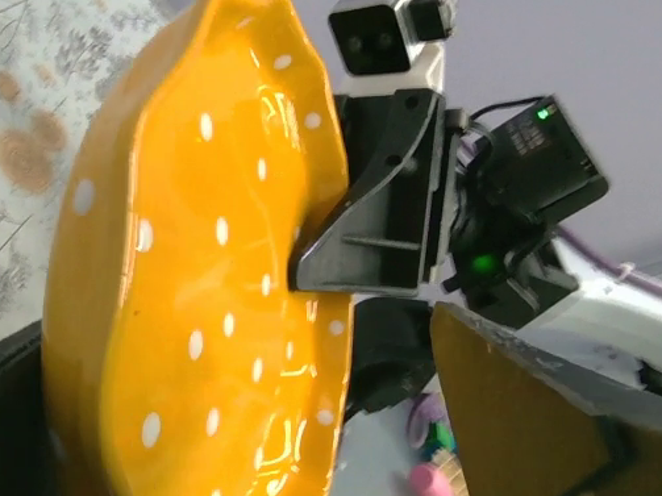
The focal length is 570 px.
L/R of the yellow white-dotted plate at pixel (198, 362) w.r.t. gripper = Left.
